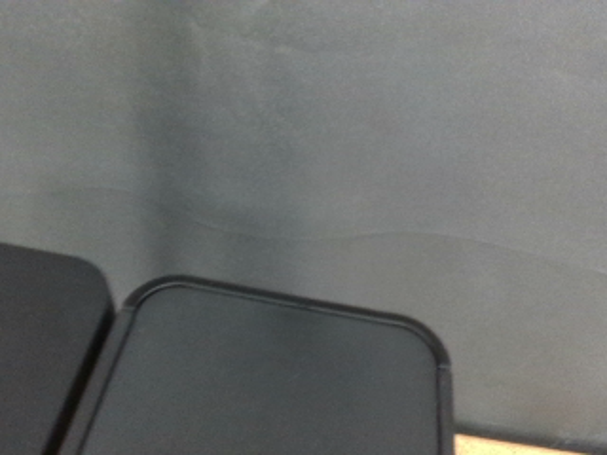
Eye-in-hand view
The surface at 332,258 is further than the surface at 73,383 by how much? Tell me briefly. That's about 212 millimeters.
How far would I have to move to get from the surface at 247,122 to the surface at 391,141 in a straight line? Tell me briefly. They're about 84 millimeters apart.
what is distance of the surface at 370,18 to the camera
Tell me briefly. About 287 millimeters.
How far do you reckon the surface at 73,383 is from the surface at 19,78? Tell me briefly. About 221 millimeters, straight-line.
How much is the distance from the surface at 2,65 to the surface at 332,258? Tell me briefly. Approximately 230 millimeters.
